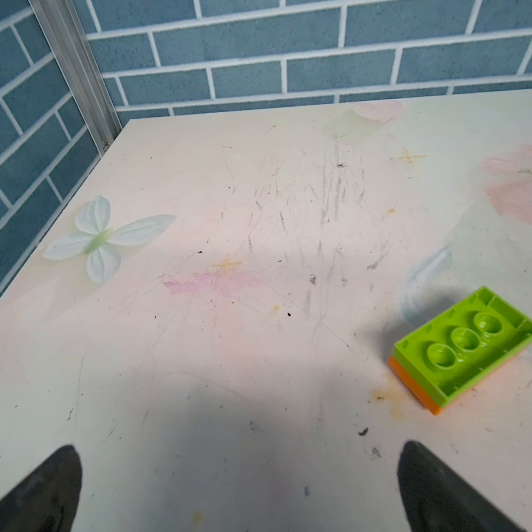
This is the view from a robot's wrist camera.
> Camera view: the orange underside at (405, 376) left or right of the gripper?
Right!
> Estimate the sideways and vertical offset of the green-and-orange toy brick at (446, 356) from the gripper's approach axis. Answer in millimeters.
You'd move 109 mm right and 23 mm down.
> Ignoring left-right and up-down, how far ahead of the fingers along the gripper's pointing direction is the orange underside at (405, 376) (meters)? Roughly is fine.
The orange underside at (405, 376): 0.07 m.
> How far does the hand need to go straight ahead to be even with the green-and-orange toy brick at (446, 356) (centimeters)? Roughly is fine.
7 cm along the approach axis.
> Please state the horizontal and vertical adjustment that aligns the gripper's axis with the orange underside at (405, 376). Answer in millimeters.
Move the gripper 90 mm right and 35 mm down.
